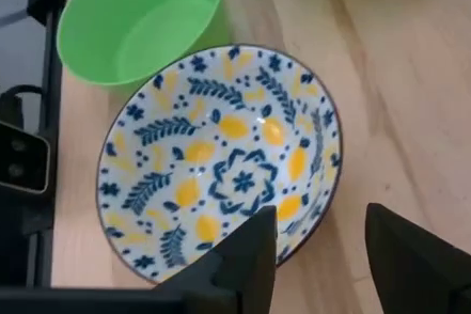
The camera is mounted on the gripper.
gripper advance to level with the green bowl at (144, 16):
199 millimetres
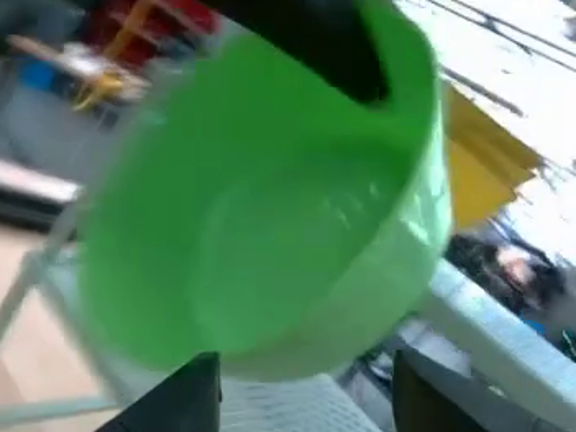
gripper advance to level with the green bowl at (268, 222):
89 millimetres
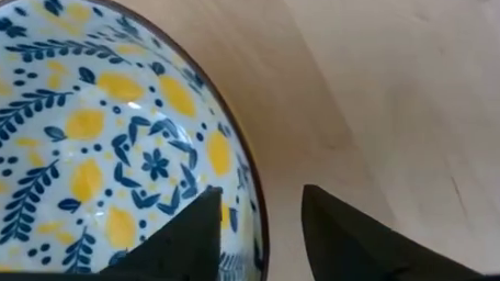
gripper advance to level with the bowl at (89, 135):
39 millimetres
